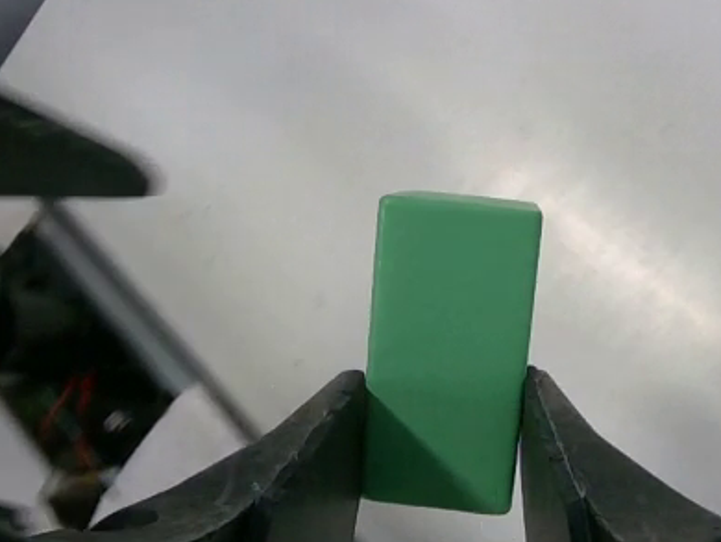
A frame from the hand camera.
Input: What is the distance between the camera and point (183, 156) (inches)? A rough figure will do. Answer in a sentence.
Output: The camera depth at point (183, 156) is 21 in.
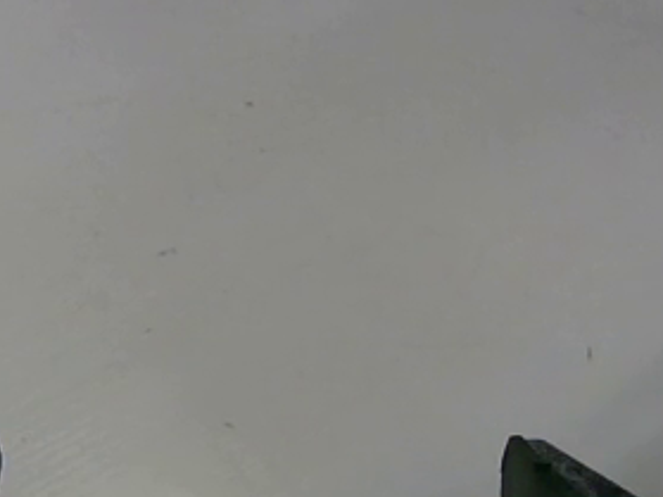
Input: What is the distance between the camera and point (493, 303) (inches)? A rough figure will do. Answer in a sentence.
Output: The camera depth at point (493, 303) is 15 in.
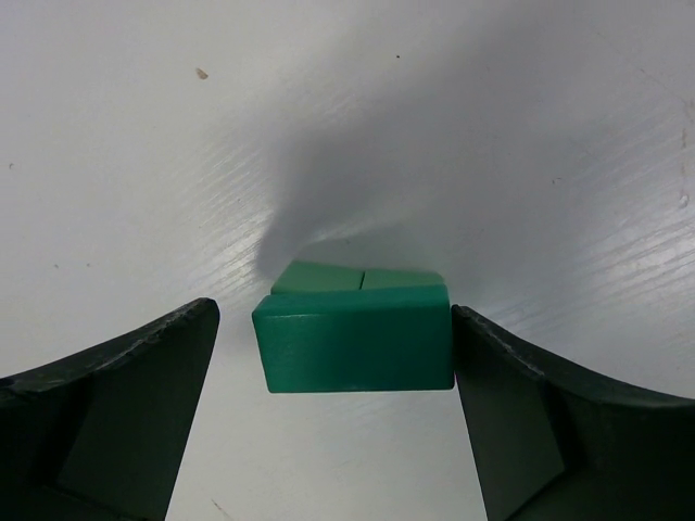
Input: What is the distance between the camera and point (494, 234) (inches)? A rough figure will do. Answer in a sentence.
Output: The camera depth at point (494, 234) is 6 in.
